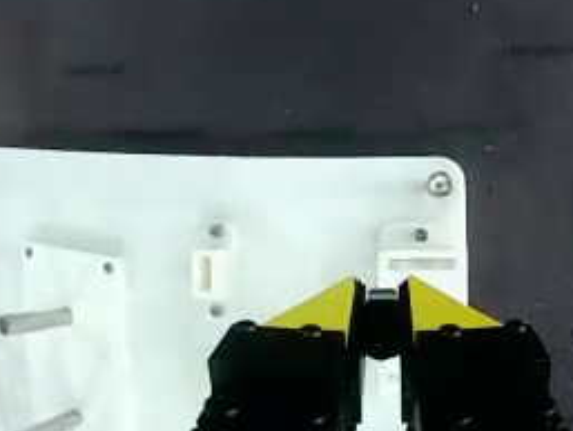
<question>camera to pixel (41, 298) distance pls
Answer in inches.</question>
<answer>8.0 in</answer>
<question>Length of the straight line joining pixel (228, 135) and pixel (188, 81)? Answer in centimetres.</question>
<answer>3.2 cm</answer>
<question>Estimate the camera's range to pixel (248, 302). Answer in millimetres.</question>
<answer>185 mm</answer>
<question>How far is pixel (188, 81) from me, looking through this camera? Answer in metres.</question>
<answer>0.204 m</answer>
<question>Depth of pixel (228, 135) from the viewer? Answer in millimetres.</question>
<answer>198 mm</answer>
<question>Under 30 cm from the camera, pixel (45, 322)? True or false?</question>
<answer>true</answer>
